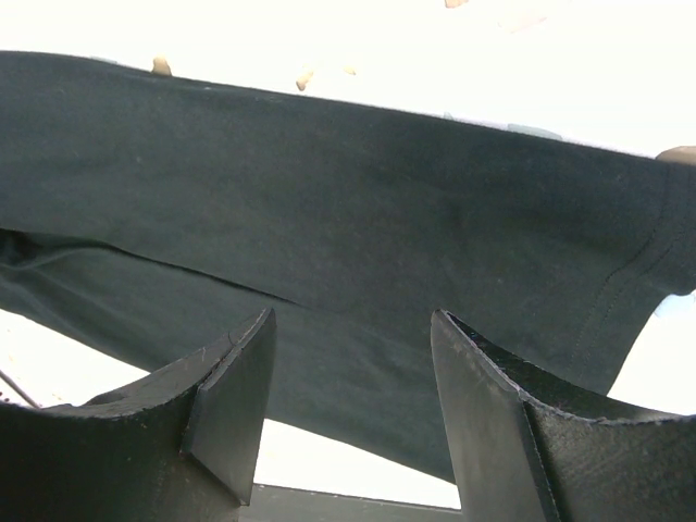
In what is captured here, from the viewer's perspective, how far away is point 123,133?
220 millimetres

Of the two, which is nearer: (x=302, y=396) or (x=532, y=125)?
(x=532, y=125)

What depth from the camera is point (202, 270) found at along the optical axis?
0.845 feet

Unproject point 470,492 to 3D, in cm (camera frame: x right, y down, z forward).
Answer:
(2.7, 5.3, 9.9)

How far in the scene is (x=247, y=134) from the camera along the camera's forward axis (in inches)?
7.61

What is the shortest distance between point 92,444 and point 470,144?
14.8 centimetres

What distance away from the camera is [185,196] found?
23.0cm

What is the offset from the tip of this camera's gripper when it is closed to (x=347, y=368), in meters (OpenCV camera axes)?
(-0.004, 0.044, 0.113)

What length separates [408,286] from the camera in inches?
8.22

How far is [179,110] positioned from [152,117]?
1.9 centimetres

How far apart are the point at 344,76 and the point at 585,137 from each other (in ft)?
0.294

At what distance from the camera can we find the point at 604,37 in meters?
0.128

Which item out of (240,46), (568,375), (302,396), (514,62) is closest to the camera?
(514,62)

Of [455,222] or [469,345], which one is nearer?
[469,345]

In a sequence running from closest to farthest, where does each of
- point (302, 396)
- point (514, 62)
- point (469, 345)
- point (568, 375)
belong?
point (469, 345)
point (514, 62)
point (568, 375)
point (302, 396)

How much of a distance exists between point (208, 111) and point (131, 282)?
0.508 feet

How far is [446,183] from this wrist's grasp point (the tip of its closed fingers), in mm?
68

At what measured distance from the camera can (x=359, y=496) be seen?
1.180 feet

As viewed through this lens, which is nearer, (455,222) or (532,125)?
(532,125)

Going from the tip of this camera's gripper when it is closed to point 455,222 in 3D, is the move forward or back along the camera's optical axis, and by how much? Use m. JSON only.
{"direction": "forward", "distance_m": 0.030}

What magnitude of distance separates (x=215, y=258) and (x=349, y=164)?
10.9 centimetres

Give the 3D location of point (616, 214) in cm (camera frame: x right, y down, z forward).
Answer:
(9.3, -1.9, 15.2)

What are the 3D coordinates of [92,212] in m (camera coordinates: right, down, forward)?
(-0.166, -0.035, 0.266)

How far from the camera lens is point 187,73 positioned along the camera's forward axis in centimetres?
18.7

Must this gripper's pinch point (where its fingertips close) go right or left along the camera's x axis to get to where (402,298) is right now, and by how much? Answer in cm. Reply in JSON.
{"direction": "right", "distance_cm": 2.4}

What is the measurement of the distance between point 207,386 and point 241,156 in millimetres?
144

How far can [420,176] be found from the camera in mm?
174
